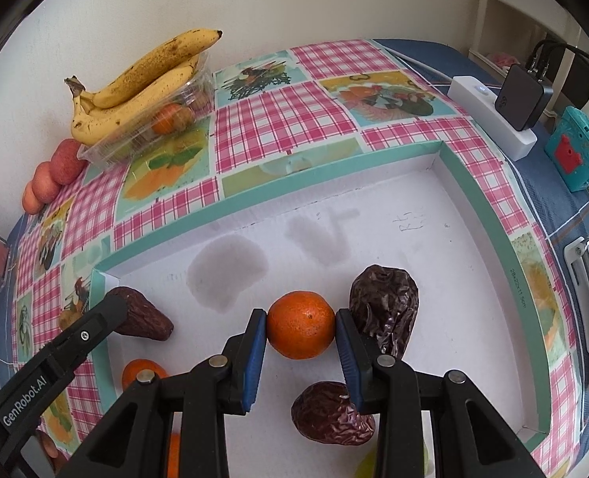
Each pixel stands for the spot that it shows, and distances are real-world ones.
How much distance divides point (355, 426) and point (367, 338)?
0.05 metres

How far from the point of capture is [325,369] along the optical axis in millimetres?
123

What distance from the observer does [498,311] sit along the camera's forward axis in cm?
11.5

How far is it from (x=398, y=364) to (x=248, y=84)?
328 mm

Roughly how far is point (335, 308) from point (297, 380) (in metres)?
0.05

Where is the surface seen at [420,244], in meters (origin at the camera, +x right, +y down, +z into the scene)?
(0.082, 0.003, 0.144)

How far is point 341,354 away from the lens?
0.334 ft

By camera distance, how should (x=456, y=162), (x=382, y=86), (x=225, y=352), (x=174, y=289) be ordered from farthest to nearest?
(x=382, y=86) → (x=174, y=289) → (x=456, y=162) → (x=225, y=352)

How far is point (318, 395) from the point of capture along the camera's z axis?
96mm

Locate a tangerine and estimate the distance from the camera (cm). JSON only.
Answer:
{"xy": [300, 325], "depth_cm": 10.7}

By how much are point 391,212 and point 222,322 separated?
0.13 metres

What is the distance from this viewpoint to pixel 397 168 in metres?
0.16

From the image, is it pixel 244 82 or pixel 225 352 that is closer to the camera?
pixel 225 352

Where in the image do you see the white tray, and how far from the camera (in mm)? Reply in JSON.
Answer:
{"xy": [477, 203], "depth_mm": 128}

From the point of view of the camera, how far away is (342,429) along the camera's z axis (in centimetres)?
8.5

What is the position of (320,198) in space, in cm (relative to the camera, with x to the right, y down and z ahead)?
(1.8, -2.8, 16.6)

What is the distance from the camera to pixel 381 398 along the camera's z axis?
0.06 metres

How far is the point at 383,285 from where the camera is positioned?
0.352 feet

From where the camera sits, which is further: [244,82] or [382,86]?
[244,82]
